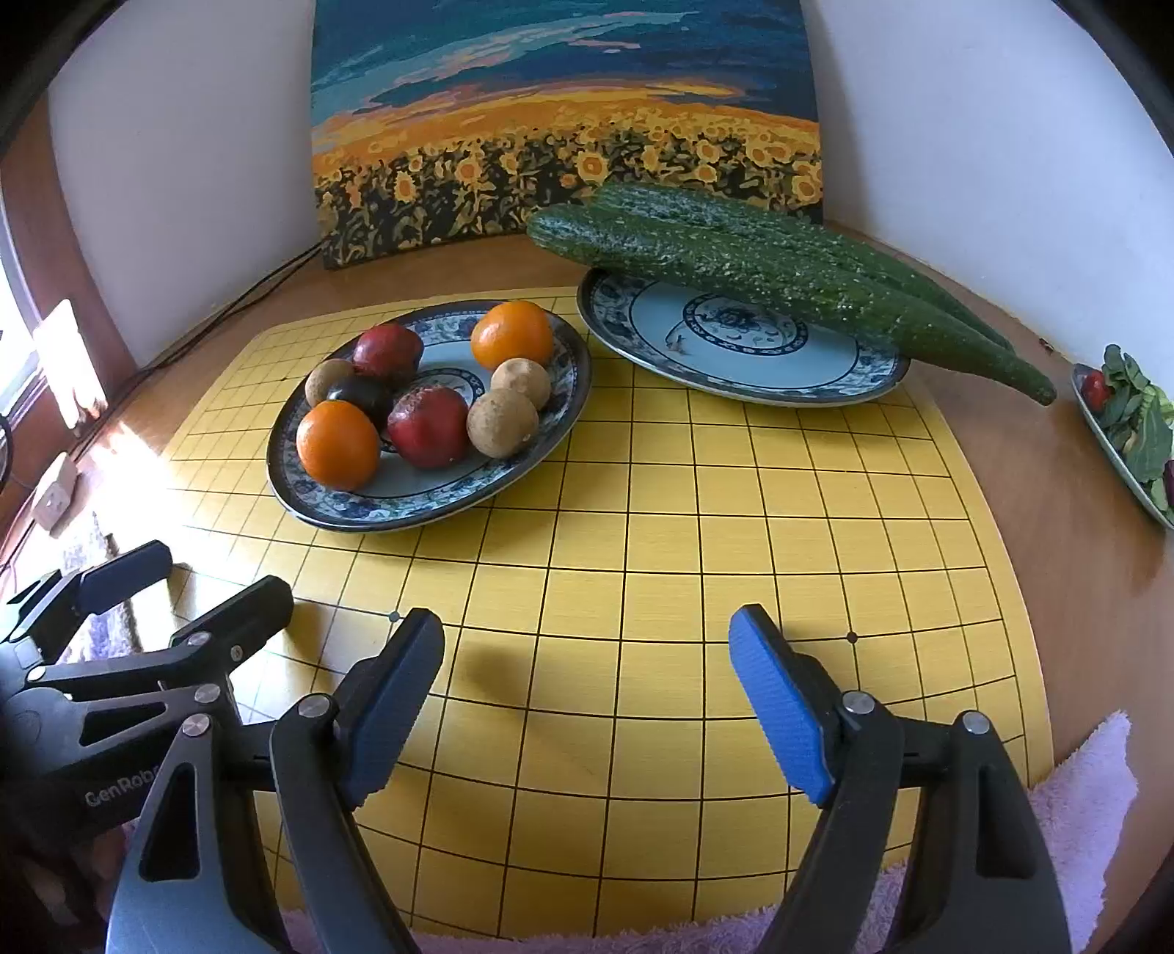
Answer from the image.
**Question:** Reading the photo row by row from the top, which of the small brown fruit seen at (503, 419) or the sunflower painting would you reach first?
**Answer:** the sunflower painting

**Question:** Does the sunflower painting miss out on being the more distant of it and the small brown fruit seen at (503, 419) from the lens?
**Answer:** no

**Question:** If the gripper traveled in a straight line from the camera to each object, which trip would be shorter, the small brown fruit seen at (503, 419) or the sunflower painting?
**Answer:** the small brown fruit

